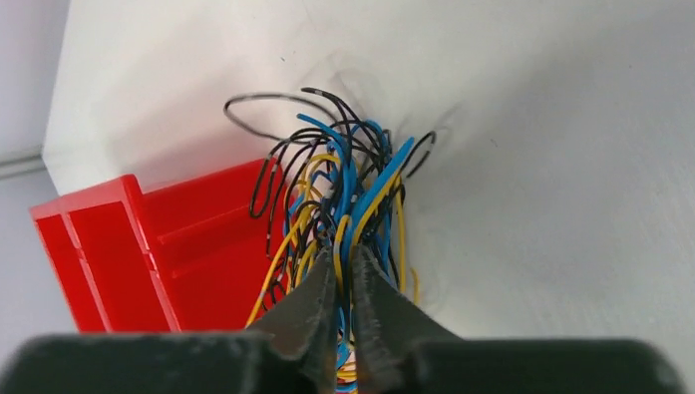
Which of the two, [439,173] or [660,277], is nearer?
[660,277]

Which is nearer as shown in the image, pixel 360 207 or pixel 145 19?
pixel 360 207

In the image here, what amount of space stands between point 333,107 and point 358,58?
1.01 inches

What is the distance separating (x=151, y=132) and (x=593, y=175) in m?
0.308

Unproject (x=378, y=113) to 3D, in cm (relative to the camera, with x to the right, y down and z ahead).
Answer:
(1.2, -3.4, 17.3)

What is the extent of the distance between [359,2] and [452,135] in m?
0.063

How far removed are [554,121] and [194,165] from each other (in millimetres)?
238

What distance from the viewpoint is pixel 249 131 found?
23.9 cm

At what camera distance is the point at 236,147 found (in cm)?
25.3

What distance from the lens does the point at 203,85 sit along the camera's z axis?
26.0 cm

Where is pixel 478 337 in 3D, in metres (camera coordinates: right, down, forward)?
(0.052, 0.056, 0.169)

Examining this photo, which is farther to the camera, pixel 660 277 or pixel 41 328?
pixel 41 328

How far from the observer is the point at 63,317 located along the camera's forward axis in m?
0.617

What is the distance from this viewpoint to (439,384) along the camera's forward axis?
31mm

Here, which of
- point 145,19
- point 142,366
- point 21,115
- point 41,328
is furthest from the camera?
point 41,328

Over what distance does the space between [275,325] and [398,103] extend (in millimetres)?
109

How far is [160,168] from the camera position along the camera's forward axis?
0.340 m

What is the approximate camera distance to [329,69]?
0.185 meters

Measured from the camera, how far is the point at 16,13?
37.3 centimetres

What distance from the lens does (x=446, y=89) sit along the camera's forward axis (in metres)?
0.150

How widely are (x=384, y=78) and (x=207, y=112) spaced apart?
14.0 centimetres

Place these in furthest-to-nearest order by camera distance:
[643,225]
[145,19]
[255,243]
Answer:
[145,19]
[255,243]
[643,225]

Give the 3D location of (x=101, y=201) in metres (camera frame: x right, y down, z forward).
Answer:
(-0.108, 0.002, 0.188)
